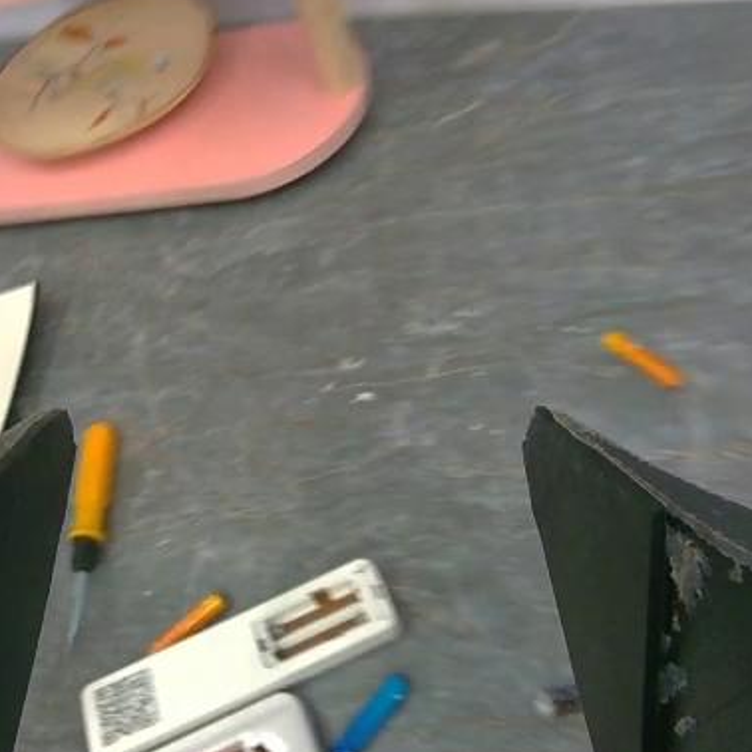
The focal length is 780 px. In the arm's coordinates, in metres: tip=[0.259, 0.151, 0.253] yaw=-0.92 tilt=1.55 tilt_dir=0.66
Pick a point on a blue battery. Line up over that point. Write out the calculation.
Blue battery: at (390, 693)
Where the gripper would land: (457, 709)
Gap right in the picture ~ -0.027 m
Gap up in the picture ~ 0.007 m
Picture right, in the arm's axes = (cos(yaw), sin(yaw)) = (cos(-0.92), sin(-0.92)) = (0.606, -0.796)
Picture up, in the arm's axes = (-sin(yaw), cos(yaw)) = (0.796, 0.606)
Move = gap right * picture right + gap up * picture up = -0.027 * (0.606, -0.796) + 0.007 * (0.796, 0.606) = (-0.011, 0.026) m
New position = tip + move = (0.259, 0.151) + (-0.011, 0.026) = (0.248, 0.177) m
Length of the move = sqrt((-0.011)**2 + 0.026**2) = 0.028 m
Lined up before the move (within 0.02 m)? 0.028 >= 0.02, so no
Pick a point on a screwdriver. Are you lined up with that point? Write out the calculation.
Screwdriver: at (96, 474)
Where the gripper would land: (457, 709)
Gap right in the picture ~ -0.184 m
Gap up in the picture ~ 0.131 m
Picture right, in the arm's axes = (cos(yaw), sin(yaw)) = (cos(-0.92), sin(-0.92)) = (0.606, -0.796)
Picture up, in the arm's axes = (-sin(yaw), cos(yaw)) = (0.796, 0.606)
Move = gap right * picture right + gap up * picture up = -0.184 * (0.606, -0.796) + 0.131 * (0.796, 0.606) = (-0.007, 0.226) m
New position = tip + move = (0.259, 0.151) + (-0.007, 0.226) = (0.252, 0.377) m
Length of the move = sqrt((-0.007)**2 + 0.226**2) = 0.226 m
Lined up (within 0.02 m)? 0.226 >= 0.02, so no
